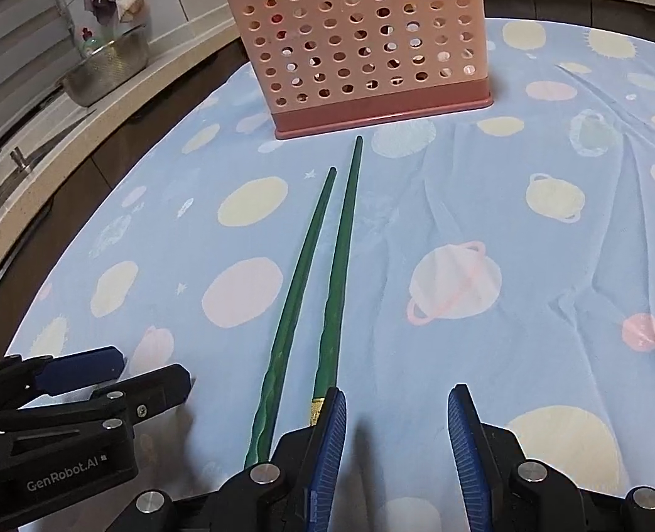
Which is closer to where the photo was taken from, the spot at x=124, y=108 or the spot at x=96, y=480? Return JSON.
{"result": "spot at x=96, y=480"}
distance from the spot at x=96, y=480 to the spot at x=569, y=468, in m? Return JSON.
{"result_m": 0.156}
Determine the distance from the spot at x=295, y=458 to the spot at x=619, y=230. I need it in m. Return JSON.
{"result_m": 0.183}
